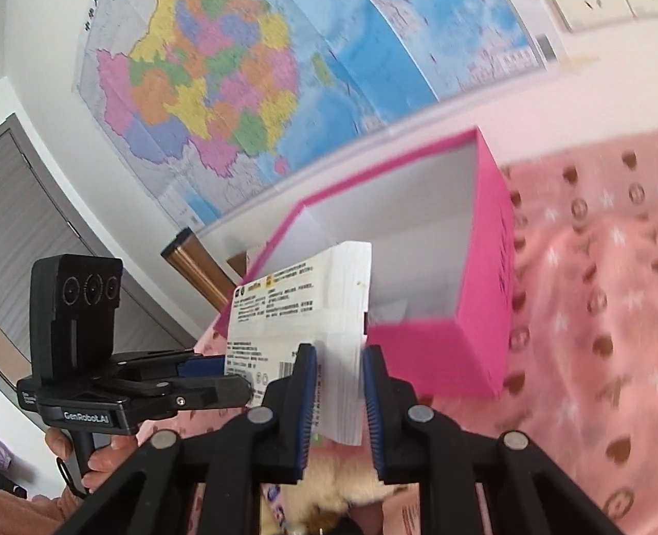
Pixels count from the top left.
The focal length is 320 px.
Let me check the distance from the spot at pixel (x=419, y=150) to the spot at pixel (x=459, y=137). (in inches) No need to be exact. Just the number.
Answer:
2
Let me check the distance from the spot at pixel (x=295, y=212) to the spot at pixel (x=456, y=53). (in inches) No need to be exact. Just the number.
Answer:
13
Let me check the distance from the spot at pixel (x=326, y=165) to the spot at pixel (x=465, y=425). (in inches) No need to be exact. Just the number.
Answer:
15
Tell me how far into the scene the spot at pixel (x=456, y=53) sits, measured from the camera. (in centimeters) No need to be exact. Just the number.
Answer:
26
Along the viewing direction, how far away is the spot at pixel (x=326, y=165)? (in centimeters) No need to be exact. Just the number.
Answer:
46
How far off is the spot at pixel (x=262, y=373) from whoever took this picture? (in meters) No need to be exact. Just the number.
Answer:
0.16
